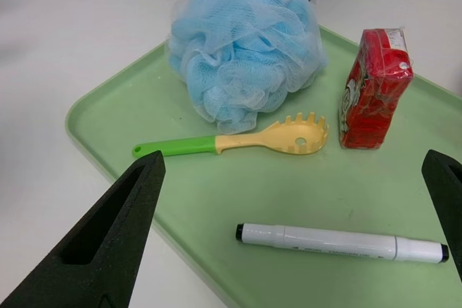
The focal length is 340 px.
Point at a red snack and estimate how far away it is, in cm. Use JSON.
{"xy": [382, 72], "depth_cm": 22.4}
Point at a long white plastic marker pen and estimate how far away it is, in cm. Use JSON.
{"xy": [387, 247], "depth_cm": 24.0}
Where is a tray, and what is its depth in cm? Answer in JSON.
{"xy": [326, 305], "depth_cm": 23.7}
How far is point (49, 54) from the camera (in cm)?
40.1
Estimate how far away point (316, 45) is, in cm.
26.8
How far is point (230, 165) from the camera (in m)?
0.302
